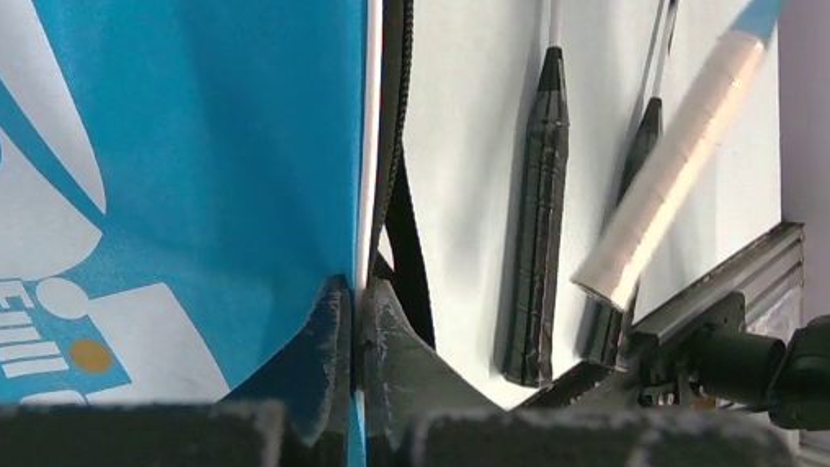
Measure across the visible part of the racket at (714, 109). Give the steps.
Actual span ≈ 2.7 cm
Edges: (686, 93), (733, 120)
Span in the image = sqrt((733 - 686)^2 + (120 - 93)^2) = 54 px
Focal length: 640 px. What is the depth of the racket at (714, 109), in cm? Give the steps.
Depth = focal length * actual span / span in the image = 640 * 2.7 / 54 = 32.0 cm
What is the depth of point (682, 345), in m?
0.544
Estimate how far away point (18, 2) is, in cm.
17.9
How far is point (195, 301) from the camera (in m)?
0.191
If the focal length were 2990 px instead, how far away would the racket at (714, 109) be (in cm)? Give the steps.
Depth = focal length * actual span / span in the image = 2990 * 2.7 / 54 = 149.5 cm
